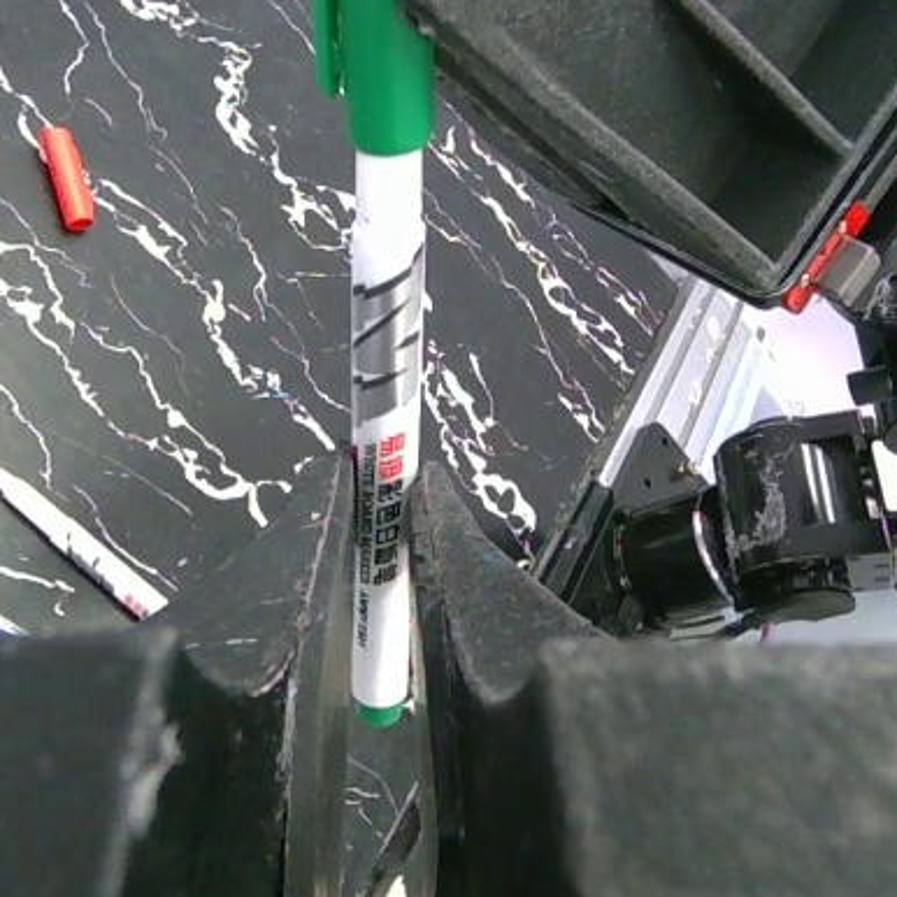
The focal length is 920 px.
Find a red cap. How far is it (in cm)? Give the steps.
Pixel: (66, 163)
Edges: (52, 125), (84, 227)
Apparent span = √((84 − 52)² + (227 − 125)²) = 107 px
Real span ≈ 4.5 cm
Distance = focal length × real span ÷ apparent span = 920 × 4.5 ÷ 107 = 38.7 cm
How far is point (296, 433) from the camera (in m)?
0.399
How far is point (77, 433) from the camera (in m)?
0.336
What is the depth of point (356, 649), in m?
0.160
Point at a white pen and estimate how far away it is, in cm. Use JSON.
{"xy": [70, 537], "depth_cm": 31.0}
